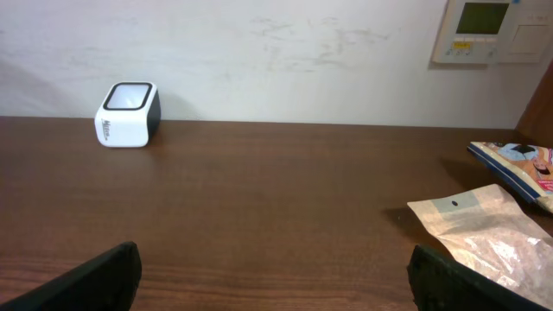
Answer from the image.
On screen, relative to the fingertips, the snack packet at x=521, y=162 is higher.
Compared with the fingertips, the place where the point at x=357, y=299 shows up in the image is lower.
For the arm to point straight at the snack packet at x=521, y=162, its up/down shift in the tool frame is 0.089 m down.
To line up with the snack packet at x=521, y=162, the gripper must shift right.
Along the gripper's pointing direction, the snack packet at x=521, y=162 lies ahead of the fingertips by 0.256 m.
